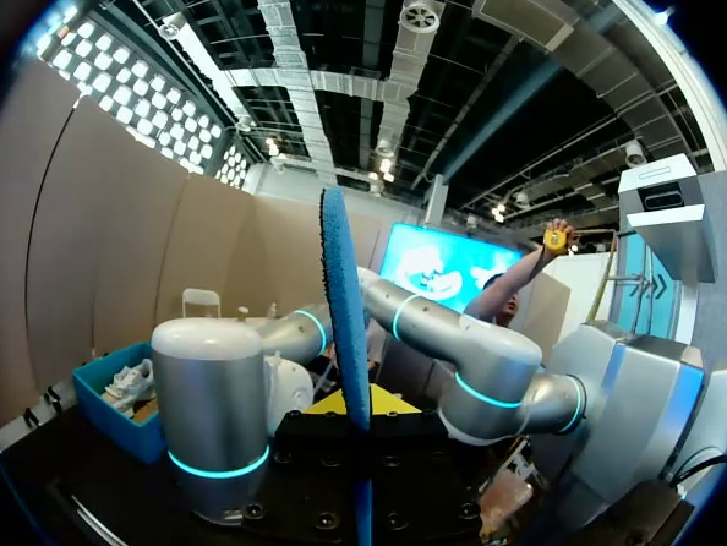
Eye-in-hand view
### hey which is further back, the spot at pixel [564, 278] or the spot at pixel [157, 240]
the spot at pixel [564, 278]

### Now find how far the spot at pixel [227, 228] is from the spot at pixel [313, 208]. No need to be exact.
about 1.0 m

### If I'm looking through this camera, how far away is the spot at pixel [171, 223]? No need to be exact.
about 1.9 m

### how far is the spot at pixel [203, 118] from the spot at pixel [171, 223] in real life
No need to be exact.
about 5.0 m

### Please tell me the depth of the spot at pixel [260, 127] as seen from the camera. No need to be exact.
about 5.8 m

